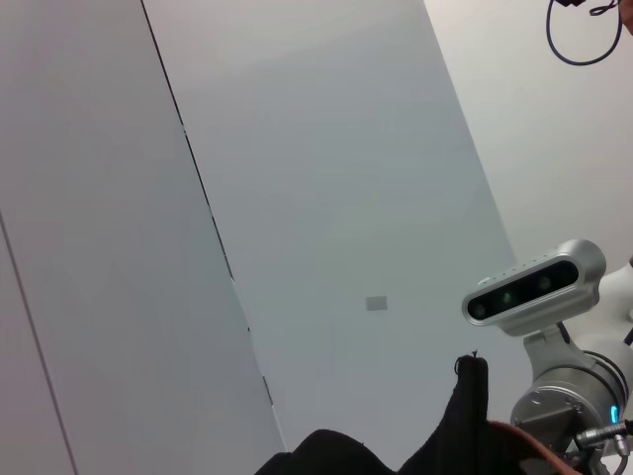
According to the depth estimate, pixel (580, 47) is 148.0 cm from the camera.
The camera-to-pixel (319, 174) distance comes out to 90.4 cm.
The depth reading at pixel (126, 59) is 86.7 cm.
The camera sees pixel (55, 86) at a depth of 70.0 cm.
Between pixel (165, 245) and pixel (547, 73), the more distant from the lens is pixel (547, 73).
